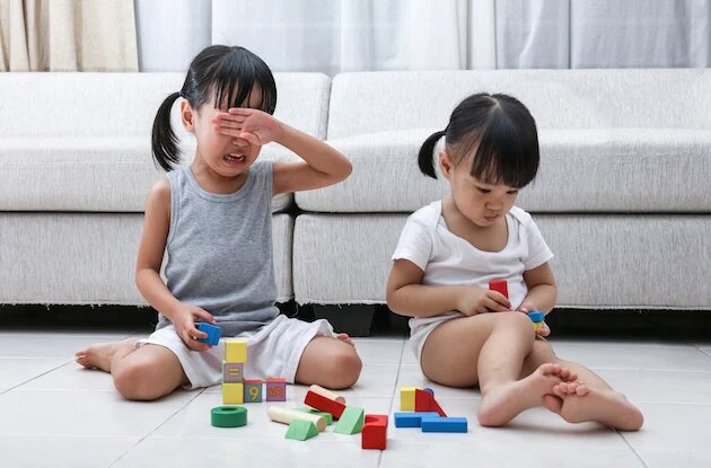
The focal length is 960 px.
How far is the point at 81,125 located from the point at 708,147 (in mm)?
1633

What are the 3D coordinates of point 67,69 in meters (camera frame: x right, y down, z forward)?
(-0.90, -0.51, 2.98)

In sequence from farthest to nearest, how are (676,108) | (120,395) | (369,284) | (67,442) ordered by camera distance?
(676,108) > (369,284) > (120,395) > (67,442)

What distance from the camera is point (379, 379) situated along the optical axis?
5.31 ft

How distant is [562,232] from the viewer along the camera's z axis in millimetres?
1998

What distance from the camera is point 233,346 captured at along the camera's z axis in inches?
55.0

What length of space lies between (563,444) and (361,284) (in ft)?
2.96

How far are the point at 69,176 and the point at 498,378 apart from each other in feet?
3.71

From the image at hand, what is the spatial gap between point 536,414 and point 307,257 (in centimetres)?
81

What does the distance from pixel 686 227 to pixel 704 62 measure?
3.67 feet

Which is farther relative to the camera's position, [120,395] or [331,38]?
[331,38]

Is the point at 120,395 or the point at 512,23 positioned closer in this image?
the point at 120,395

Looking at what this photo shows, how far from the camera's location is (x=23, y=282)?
6.91ft

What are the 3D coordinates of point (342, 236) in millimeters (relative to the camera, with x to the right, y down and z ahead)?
(-28, 5, 2031)

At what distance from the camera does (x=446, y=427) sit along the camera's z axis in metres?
1.24

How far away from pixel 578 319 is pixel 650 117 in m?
0.60

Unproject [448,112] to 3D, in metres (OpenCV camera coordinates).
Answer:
(0.25, -0.33, 2.56)

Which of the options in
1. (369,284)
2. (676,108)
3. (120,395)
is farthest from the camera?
(676,108)

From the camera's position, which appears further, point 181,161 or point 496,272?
point 181,161

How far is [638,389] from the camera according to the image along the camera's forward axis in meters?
1.54

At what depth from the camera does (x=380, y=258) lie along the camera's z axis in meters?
2.03

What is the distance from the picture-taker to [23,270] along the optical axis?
6.90 ft

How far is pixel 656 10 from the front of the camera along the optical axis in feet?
9.50
